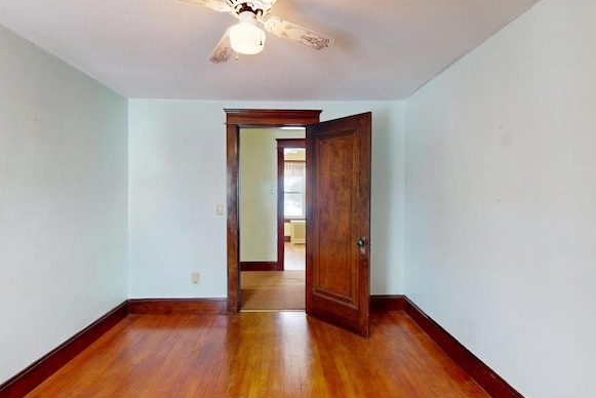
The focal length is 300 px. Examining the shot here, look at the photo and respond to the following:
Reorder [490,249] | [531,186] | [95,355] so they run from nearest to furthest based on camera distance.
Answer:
1. [531,186]
2. [490,249]
3. [95,355]

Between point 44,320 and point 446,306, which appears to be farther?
point 446,306

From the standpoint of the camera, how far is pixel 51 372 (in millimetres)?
2080

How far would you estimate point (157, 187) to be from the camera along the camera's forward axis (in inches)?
124

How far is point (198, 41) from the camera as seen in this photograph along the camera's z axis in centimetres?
187

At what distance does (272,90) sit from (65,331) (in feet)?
8.71

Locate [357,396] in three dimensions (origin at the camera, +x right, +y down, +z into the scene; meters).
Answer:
(0.38, 1.26, 1.94)

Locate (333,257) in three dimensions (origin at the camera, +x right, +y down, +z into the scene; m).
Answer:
(0.35, 0.59, 3.01)

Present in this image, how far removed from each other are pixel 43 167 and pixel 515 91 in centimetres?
308

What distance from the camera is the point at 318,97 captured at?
3.11 meters

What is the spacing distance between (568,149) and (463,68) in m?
1.07

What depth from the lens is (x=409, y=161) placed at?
10.4 feet

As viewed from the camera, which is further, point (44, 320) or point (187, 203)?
point (187, 203)

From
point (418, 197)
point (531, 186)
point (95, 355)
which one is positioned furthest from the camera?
point (418, 197)

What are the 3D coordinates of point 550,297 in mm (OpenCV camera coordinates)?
(1257, 493, 1545)

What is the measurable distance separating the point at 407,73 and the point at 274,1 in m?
1.62

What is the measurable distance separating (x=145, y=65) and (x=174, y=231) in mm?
1675

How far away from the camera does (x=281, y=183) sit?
4.87 meters

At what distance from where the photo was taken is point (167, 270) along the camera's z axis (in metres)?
3.17

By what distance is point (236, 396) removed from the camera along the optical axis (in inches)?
75.2

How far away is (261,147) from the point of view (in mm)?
4864

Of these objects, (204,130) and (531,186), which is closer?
(531,186)

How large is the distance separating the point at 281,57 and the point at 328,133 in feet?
3.41
